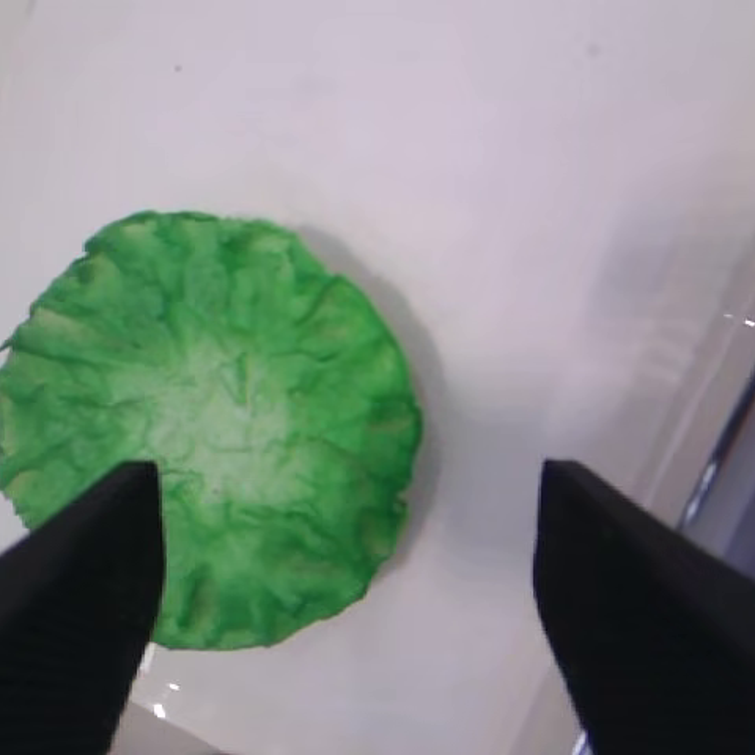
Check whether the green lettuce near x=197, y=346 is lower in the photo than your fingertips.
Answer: no
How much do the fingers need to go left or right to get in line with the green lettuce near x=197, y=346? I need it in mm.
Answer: left 41 millimeters
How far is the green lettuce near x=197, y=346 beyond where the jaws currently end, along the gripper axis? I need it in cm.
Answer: 9.1 centimeters
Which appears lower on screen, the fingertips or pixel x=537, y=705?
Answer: pixel x=537, y=705
